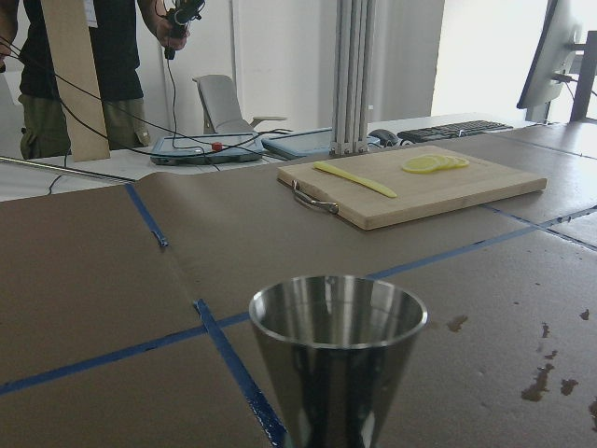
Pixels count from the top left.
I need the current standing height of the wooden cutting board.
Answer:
I'd say 19 millimetres.
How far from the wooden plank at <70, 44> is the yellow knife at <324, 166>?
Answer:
802 millimetres or so.
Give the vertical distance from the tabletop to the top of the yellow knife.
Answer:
It reaches 26 millimetres.
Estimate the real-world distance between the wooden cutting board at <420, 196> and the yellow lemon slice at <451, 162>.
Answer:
About 162 millimetres apart.
